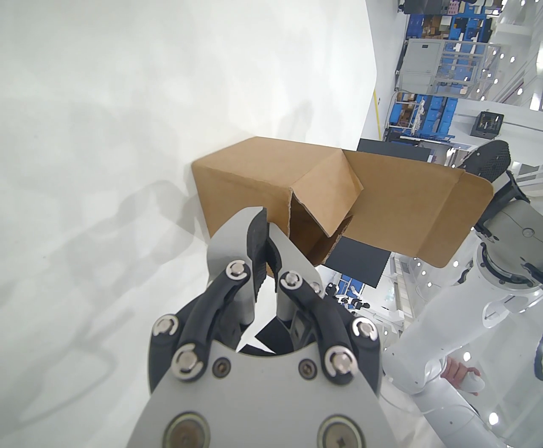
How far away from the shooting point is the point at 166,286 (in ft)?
0.53

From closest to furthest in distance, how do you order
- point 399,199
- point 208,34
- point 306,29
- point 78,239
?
point 78,239, point 208,34, point 399,199, point 306,29

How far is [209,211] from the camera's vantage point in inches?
6.47

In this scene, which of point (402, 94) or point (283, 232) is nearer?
point (283, 232)

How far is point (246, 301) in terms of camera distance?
0.08 metres

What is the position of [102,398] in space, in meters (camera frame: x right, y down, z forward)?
(-0.122, 0.129, 0.138)

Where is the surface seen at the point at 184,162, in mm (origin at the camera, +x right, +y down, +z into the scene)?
(-57, -45, 142)

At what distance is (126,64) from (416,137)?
8.04 meters

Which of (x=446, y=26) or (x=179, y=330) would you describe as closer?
(x=179, y=330)

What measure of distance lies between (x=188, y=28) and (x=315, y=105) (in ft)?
0.69

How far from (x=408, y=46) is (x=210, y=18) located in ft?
21.81

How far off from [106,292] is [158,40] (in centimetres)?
14.9

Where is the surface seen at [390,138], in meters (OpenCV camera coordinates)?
(3.915, -2.760, 6.166)

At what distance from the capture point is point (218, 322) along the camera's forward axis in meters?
0.07

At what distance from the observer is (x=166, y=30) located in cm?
10.4

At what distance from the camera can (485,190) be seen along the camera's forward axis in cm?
11.8

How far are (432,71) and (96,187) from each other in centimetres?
661.3

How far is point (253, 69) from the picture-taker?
166mm

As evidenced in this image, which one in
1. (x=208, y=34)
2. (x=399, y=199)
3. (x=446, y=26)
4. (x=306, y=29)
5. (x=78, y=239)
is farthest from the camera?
(x=446, y=26)

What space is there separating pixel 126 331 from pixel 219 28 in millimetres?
222

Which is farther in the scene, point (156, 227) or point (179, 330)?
point (156, 227)

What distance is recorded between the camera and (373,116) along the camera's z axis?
386.0 centimetres

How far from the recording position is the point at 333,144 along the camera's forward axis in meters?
0.39
